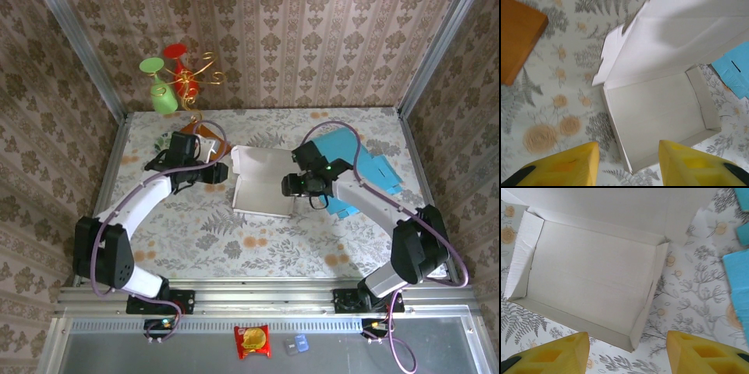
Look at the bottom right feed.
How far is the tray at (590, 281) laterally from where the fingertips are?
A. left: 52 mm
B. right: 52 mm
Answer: A
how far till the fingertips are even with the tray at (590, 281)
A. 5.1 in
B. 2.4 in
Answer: A
